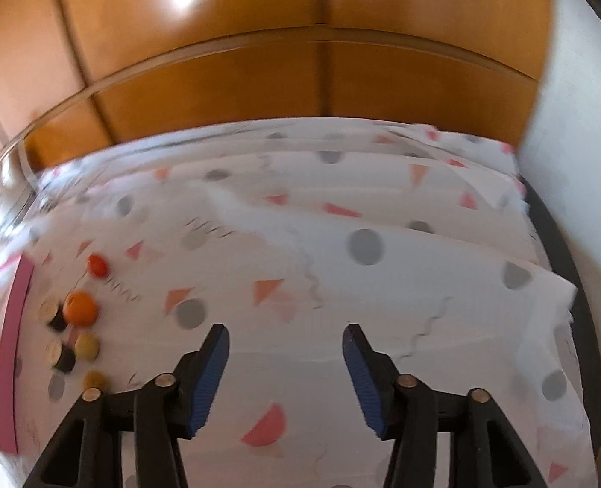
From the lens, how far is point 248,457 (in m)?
0.137

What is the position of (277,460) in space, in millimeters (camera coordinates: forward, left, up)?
(136, 14, -150)

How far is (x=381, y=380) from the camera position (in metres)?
0.075

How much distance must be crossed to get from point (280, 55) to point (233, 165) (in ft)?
0.572

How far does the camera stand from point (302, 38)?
0.271 metres

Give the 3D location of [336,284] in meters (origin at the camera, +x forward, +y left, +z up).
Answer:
(0.222, -0.031, -0.034)

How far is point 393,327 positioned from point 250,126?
13.12 inches

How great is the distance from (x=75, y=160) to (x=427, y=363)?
652 millimetres

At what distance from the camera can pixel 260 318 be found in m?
0.207

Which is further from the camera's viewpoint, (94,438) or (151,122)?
(151,122)

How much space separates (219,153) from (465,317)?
35.2 centimetres

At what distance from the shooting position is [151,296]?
223 mm

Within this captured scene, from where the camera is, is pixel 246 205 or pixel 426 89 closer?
pixel 246 205

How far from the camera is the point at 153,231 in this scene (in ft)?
0.906

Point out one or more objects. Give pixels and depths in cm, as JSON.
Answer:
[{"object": "patterned tabletop", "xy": [334, 269], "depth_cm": 22.7}]

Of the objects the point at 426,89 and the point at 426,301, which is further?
the point at 426,89

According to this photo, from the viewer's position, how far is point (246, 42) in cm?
27.4

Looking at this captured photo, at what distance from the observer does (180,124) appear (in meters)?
0.367
